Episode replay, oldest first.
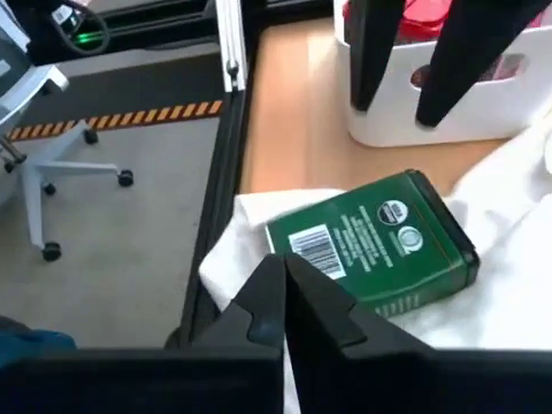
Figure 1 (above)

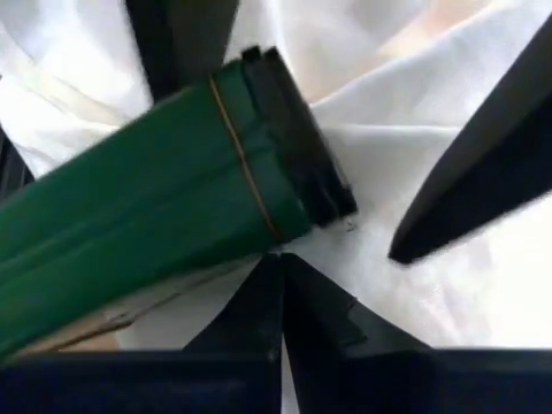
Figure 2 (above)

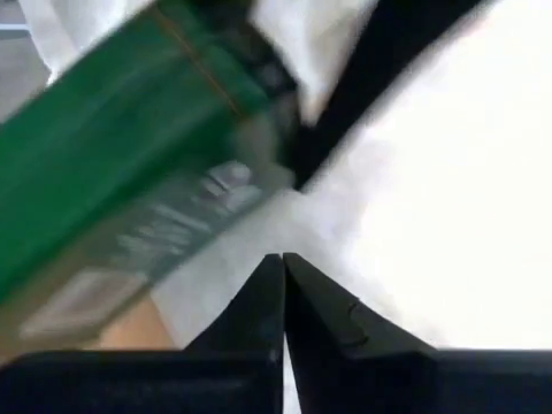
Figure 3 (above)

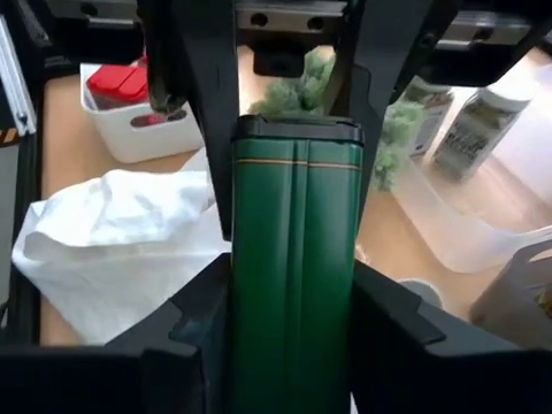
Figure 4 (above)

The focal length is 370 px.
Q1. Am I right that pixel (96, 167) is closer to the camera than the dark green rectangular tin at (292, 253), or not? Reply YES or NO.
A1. NO

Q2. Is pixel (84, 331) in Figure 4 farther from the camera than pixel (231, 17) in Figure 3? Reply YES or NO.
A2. YES

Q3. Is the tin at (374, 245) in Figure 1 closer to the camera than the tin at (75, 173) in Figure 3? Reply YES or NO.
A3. NO

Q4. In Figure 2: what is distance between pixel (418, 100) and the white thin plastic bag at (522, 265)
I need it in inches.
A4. 2.3

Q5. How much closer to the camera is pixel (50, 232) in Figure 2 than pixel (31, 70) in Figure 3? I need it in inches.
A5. 46.2

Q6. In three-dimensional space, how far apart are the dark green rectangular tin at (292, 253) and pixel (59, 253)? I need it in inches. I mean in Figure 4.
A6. 10.3

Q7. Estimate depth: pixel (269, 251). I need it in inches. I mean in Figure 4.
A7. 3.2

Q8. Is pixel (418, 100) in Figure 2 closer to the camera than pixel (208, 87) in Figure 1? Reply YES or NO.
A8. YES

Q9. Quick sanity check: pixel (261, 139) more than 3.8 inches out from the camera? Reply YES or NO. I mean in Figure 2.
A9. NO

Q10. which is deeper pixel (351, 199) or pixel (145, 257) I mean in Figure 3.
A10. pixel (351, 199)

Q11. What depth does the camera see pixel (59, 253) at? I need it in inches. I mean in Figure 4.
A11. 10.9

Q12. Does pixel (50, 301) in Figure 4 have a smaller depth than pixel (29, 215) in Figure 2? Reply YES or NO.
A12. NO

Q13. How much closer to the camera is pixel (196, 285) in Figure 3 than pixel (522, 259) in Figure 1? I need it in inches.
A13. 1.1

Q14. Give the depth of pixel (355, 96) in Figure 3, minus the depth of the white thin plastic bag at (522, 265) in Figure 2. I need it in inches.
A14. -2.0

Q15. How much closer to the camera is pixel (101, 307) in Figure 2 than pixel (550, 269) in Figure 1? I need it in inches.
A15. 3.6

